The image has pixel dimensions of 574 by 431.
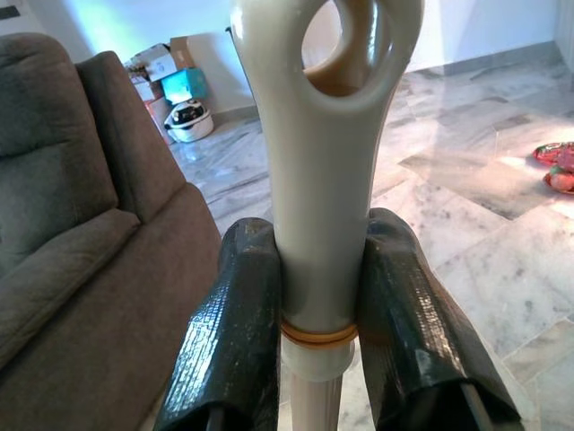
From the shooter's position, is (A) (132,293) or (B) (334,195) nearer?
(B) (334,195)

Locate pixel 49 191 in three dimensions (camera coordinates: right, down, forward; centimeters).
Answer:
(-55.2, -5.4, 83.3)

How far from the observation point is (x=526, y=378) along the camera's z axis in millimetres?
803

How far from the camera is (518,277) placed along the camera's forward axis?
101.3cm

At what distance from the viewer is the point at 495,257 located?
1.098 m

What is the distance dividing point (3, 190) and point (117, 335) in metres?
0.438

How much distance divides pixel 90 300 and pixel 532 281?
3.645 ft

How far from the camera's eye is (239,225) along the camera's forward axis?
10.4 centimetres

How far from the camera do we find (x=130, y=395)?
0.853m

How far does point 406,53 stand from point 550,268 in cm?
118.1

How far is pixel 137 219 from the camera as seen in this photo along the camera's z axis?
897 mm

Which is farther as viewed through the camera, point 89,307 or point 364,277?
point 89,307

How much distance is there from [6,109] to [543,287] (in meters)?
1.375

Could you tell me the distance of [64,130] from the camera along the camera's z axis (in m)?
0.823

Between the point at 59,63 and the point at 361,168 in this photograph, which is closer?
the point at 361,168

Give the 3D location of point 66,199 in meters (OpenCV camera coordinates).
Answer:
(-0.516, -0.036, 0.838)

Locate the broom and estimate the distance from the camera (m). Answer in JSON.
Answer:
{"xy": [323, 180], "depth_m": 0.067}

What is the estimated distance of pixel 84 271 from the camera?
79.0 cm
